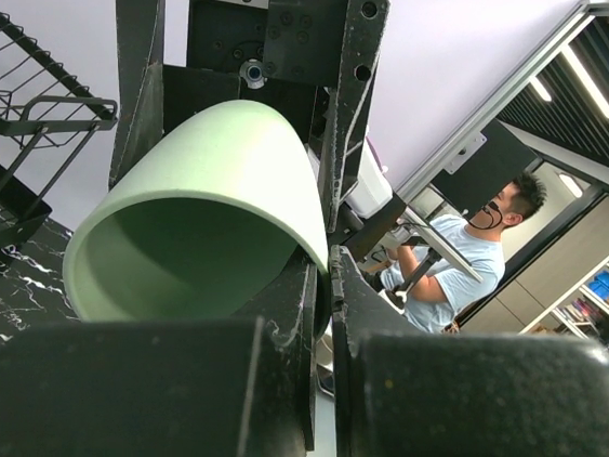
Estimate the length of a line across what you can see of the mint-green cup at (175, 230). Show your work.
True span ~ 8.3 cm
Edges: (64, 281), (311, 169)
Apparent span = sqrt((311 - 64)**2 + (281 - 169)**2) = 271 px
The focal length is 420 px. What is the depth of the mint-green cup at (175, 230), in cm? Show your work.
Distance from the camera = focal length * true span / apparent span = 420 * 8.3 / 271 = 12.9 cm
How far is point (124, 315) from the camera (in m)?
0.134
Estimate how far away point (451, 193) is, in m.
0.999
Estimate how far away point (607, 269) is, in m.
3.466
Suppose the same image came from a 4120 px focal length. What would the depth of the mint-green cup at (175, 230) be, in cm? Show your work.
Distance from the camera = focal length * true span / apparent span = 4120 * 8.3 / 271 = 126.2 cm
